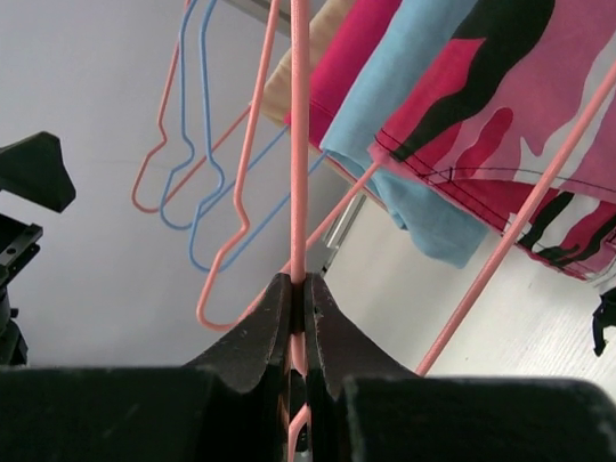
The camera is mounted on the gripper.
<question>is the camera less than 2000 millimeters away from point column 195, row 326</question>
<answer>yes</answer>
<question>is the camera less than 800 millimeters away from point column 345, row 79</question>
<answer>yes</answer>
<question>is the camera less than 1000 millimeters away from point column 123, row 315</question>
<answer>yes</answer>
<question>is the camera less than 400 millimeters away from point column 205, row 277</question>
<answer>no</answer>
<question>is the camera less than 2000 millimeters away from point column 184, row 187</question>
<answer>yes</answer>
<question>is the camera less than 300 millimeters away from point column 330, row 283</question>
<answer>no</answer>
